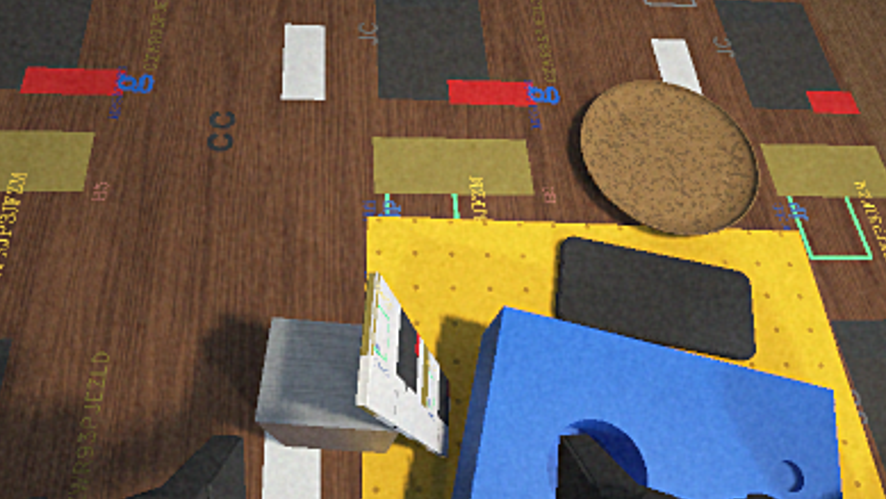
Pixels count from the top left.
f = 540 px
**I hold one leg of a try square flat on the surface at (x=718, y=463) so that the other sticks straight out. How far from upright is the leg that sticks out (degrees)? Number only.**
0

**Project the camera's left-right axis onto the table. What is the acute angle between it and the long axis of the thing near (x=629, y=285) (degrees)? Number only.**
9

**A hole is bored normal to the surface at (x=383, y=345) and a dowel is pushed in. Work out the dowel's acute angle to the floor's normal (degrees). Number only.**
72

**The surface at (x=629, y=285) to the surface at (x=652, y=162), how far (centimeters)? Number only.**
12

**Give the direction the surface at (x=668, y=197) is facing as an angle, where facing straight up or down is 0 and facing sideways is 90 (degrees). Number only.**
0

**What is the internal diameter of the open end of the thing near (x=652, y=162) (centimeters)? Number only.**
14

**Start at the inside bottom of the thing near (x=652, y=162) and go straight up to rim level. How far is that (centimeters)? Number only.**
1

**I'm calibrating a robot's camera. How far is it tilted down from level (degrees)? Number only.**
63

